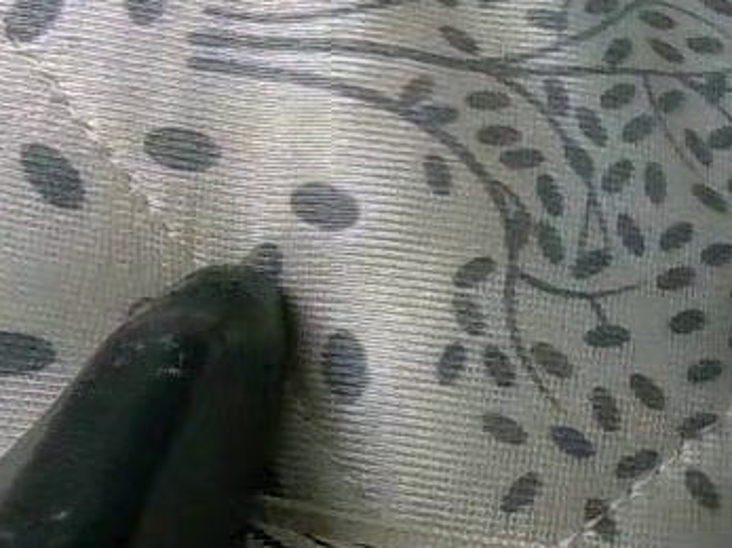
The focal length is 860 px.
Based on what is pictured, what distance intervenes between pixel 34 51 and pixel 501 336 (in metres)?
0.065

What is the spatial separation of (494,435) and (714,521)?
0.026 meters

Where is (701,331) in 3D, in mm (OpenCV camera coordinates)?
(40, 7, 99)

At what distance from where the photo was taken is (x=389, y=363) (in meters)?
0.097

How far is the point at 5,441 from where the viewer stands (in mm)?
96

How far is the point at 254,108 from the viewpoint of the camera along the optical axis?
0.351 ft

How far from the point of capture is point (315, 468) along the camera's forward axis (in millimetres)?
96

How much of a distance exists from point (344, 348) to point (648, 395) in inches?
1.40

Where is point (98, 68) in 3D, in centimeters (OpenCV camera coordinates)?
(-3.2, -2.5, 10.7)

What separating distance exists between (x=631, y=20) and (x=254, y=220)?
56 millimetres

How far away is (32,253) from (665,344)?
7.3 centimetres

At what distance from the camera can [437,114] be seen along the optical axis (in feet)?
0.346

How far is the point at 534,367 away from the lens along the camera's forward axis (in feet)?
0.318

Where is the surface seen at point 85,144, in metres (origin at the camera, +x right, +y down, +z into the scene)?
(-0.033, -0.015, 0.105)

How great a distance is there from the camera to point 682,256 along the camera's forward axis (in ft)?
0.334

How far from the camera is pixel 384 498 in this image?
9.3 centimetres

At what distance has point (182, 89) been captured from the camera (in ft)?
0.351

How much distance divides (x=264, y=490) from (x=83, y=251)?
0.034 m
